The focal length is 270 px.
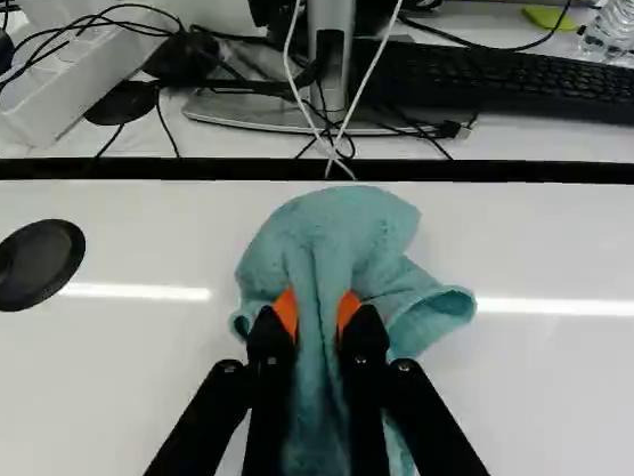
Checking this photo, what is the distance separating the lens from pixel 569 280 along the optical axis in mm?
227

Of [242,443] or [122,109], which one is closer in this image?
[242,443]

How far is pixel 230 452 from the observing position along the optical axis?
165 millimetres

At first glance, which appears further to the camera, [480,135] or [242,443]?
[480,135]

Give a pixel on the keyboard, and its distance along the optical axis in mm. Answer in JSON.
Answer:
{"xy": [512, 81], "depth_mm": 317}

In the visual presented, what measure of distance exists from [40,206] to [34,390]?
0.586ft

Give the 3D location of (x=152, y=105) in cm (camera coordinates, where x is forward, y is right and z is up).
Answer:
(33.9, -20.1, 16.1)

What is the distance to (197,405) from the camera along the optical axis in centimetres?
10.3

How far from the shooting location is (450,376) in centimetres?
18.9

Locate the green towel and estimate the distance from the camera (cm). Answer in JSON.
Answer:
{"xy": [336, 231], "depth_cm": 15.8}

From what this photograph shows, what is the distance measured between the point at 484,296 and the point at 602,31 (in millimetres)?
451

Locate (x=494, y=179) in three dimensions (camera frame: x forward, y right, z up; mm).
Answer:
(297, 192, 63)

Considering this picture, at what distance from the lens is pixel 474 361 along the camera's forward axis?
194mm

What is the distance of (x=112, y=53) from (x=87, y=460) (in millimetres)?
420

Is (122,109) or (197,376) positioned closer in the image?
(197,376)

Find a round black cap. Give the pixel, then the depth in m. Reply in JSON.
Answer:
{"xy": [33, 266], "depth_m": 0.228}

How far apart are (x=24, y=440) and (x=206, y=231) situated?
18.8 cm

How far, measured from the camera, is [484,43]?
424mm

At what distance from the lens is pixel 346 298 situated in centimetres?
13.8

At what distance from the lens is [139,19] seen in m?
0.358
